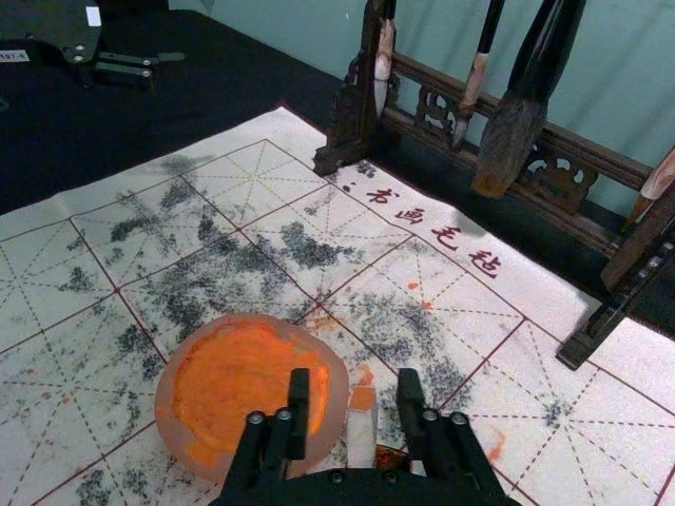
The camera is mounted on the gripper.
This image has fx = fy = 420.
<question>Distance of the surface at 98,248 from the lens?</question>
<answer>31.4 centimetres</answer>
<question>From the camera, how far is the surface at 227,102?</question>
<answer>48.4 centimetres</answer>
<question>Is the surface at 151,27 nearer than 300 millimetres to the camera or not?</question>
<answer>nope</answer>
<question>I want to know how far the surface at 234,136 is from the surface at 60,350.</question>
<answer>26.3 centimetres</answer>
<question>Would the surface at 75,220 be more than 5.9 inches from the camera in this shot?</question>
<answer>yep</answer>
